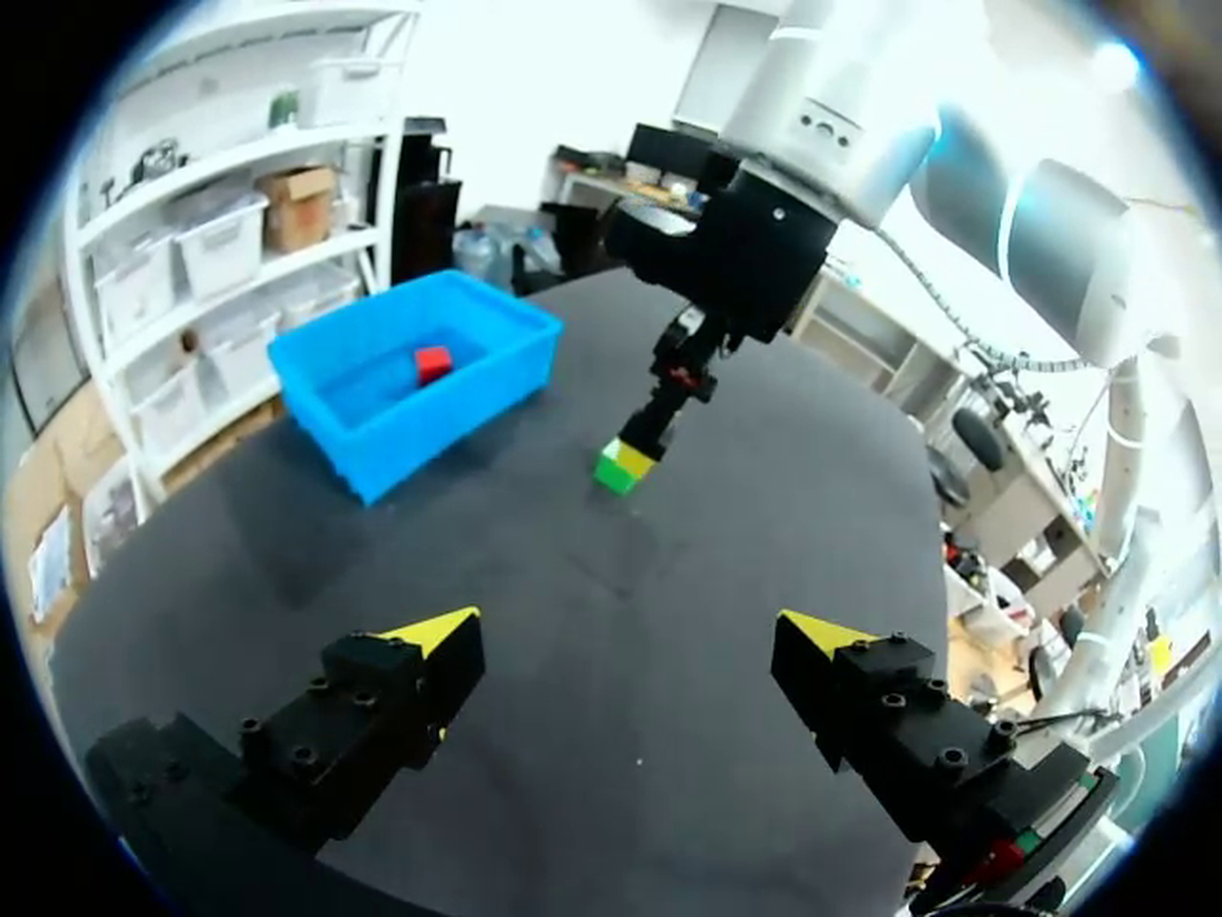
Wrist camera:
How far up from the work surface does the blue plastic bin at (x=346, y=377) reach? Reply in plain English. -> I'd say 0.070 meters.
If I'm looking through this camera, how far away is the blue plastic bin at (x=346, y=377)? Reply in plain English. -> 0.315 meters or so.
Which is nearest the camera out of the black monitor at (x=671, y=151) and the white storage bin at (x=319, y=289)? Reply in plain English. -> It looks like the white storage bin is nearer.
